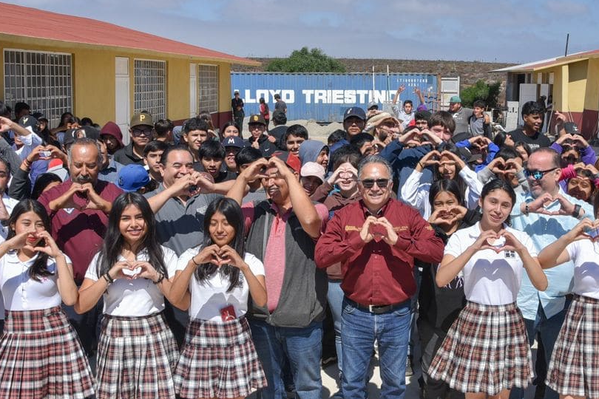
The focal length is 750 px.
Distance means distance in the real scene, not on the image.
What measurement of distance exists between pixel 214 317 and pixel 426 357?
1254 millimetres

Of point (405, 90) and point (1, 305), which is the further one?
point (405, 90)

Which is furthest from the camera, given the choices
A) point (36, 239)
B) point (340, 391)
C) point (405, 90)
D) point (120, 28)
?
point (405, 90)

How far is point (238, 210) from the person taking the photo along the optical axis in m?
3.54

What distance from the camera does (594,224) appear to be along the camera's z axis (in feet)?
10.8

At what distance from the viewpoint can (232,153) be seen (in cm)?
573

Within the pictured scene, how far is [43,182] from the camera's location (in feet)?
15.0

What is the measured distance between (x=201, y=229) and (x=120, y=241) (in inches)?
24.8

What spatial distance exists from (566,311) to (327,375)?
6.71 feet

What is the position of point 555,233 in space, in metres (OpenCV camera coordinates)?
(1.41, 0.19, 4.01)

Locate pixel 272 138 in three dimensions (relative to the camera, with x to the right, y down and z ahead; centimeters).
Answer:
(-29, -69, 862)

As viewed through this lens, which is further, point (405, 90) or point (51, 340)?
point (405, 90)

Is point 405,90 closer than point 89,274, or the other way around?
point 89,274

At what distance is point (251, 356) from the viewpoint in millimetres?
3596

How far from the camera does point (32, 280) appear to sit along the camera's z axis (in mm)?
3542

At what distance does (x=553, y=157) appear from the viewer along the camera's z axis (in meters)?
4.10

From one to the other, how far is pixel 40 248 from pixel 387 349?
5.69 ft

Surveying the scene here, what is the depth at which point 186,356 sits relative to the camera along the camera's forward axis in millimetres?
3565

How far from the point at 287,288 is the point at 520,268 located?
1186 millimetres

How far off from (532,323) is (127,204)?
2.19 meters

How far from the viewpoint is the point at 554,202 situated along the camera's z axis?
3.99 meters

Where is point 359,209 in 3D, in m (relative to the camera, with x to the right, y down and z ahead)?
(0.31, 0.05, 3.82)

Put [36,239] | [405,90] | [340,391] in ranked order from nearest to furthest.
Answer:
[36,239], [340,391], [405,90]
